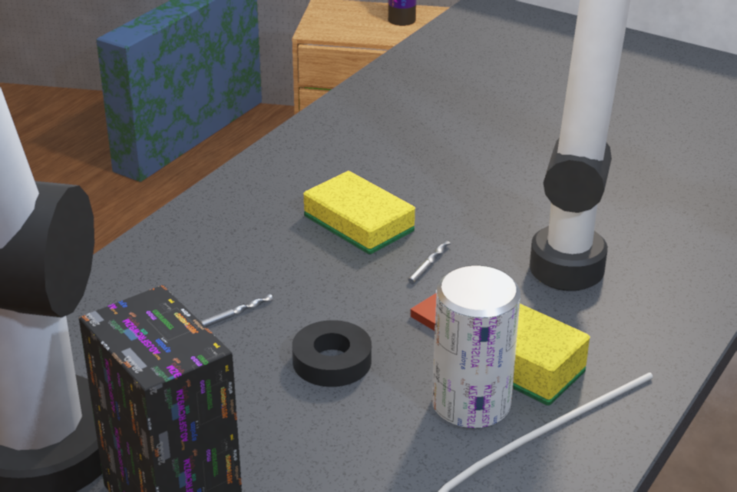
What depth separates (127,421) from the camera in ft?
2.917

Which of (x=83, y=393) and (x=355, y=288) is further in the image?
(x=355, y=288)

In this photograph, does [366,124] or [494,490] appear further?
[366,124]

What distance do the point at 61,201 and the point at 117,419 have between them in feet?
0.521

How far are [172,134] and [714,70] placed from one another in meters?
1.852

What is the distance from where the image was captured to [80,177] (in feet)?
10.418

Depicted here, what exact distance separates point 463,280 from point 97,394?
0.970ft

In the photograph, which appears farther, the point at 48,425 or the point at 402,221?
the point at 402,221

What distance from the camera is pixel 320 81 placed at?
8.806 feet

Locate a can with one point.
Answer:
[474,346]

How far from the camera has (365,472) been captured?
1008 millimetres

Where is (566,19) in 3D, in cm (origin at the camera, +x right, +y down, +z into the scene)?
(26.7, -30.5, 172.5)

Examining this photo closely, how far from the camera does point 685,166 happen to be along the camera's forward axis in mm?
1404

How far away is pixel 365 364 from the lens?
1101mm

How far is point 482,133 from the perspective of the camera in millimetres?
1463

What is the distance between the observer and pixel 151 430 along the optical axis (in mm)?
858

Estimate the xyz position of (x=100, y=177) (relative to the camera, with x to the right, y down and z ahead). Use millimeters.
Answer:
(-666, -169, 3176)

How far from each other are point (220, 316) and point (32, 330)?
0.874ft
